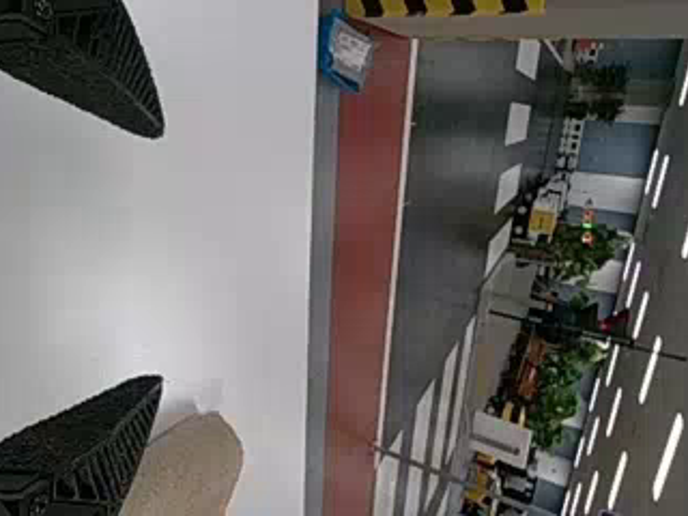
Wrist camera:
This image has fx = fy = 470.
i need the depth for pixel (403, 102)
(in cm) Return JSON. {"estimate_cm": 276.4}
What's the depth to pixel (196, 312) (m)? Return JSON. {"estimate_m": 0.369}
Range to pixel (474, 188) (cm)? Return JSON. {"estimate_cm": 504.0}
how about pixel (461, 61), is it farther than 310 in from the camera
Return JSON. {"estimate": false}
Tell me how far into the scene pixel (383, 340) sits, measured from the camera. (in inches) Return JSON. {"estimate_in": 128.9}
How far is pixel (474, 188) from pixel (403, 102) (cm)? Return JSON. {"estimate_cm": 251.7}
